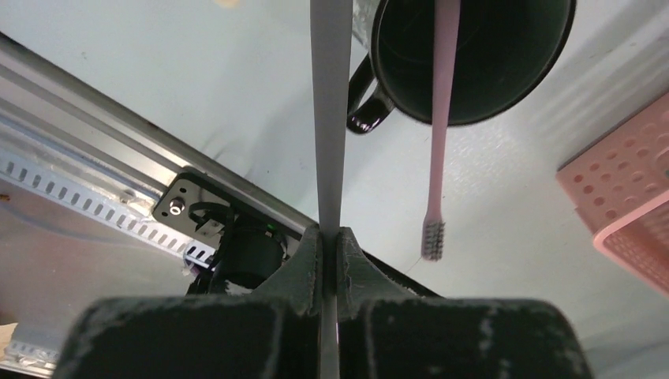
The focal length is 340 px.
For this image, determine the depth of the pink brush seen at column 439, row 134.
17.5 cm
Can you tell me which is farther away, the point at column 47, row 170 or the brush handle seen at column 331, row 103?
the point at column 47, row 170
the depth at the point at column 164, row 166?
30.4 cm
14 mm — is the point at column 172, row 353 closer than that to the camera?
no
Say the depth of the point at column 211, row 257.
38.5 cm
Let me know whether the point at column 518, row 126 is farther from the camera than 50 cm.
no
